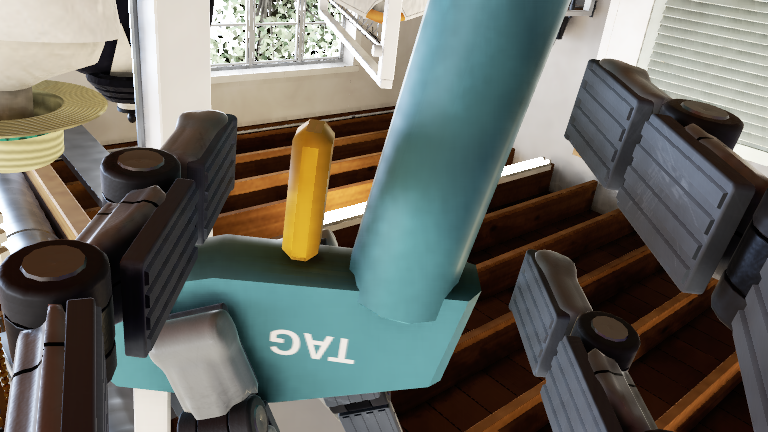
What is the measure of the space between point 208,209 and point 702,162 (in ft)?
0.313

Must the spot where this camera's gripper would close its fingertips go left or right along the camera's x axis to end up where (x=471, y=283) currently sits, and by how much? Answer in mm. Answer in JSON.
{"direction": "right", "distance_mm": 22}

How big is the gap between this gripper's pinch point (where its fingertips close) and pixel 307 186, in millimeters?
27

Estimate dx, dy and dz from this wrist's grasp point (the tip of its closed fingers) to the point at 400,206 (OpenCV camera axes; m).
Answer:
(0.002, 0.000, 0.010)

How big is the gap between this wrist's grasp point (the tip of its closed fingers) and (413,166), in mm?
12

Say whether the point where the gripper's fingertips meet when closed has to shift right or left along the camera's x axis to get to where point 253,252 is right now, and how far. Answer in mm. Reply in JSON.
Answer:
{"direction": "left", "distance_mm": 40}

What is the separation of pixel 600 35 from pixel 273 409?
3.887 meters

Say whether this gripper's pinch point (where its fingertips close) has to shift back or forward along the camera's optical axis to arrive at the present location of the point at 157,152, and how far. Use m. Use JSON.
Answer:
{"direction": "back", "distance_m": 0.020}

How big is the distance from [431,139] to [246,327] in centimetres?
7.7

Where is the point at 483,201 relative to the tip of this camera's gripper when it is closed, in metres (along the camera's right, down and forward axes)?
(0.023, -0.001, 0.012)

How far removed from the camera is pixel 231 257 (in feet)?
0.569

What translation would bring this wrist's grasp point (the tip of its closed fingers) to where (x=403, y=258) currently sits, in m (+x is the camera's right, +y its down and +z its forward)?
(0.002, 0.014, 0.014)

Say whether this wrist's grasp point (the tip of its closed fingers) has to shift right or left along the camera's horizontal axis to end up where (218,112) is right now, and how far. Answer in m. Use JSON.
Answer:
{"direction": "left", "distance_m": 0.042}

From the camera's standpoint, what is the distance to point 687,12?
291.7 cm

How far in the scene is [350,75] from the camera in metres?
5.509

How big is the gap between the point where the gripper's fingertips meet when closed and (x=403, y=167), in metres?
0.012

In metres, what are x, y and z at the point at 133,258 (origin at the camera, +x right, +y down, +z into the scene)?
(-0.039, 0.007, 0.097)

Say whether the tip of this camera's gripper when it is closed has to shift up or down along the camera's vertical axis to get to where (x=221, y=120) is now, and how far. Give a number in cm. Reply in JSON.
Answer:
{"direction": "up", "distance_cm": 2.0}

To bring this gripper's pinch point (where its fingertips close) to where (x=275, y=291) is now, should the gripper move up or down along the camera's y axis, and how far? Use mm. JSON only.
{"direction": "down", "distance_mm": 24}

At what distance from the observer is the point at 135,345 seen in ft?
0.341
